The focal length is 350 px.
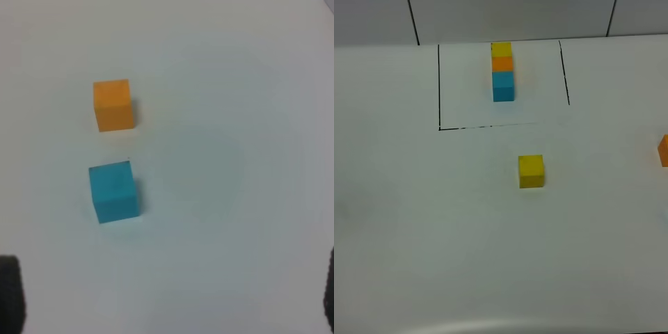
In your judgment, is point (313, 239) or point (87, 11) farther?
point (87, 11)

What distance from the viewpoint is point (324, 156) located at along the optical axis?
1.328 feet

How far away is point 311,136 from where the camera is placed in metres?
0.423

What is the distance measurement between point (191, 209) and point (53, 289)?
0.492 ft

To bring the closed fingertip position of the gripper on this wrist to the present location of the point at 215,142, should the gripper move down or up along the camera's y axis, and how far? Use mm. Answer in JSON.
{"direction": "up", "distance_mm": 65}

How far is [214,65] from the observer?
0.503 m

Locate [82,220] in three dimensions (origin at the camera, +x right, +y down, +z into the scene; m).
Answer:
(-0.087, 0.055, 0.357)

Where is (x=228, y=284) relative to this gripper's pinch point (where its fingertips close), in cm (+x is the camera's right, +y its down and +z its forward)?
(5.4, 6.9, 20.0)

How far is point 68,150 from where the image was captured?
41.1cm

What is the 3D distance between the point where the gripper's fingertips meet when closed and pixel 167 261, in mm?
220

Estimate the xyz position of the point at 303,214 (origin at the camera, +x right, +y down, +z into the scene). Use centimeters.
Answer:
(13.8, 4.7, 36.0)

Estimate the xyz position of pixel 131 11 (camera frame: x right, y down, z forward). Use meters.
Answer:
(-0.061, -0.265, 0.585)

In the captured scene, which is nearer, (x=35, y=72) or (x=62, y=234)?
(x=62, y=234)

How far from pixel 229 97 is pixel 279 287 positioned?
0.249 meters

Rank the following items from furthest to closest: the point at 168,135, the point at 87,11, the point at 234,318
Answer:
the point at 87,11 > the point at 168,135 > the point at 234,318

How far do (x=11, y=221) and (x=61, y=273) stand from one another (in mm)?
81

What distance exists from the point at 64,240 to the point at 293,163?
261 millimetres

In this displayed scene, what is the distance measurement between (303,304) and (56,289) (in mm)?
215

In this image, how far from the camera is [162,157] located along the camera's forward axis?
15.91 inches

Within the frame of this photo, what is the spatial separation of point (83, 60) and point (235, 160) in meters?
0.275

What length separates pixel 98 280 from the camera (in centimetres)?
32.0

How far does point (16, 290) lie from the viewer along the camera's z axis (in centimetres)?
11.0

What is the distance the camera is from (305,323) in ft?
0.980

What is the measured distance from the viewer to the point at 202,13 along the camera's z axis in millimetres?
583

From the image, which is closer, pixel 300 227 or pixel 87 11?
pixel 300 227

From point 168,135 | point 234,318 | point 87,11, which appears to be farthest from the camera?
point 87,11

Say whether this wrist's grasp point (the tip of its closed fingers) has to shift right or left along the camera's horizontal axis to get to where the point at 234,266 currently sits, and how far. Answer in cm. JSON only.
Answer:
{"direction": "right", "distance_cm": 6.1}
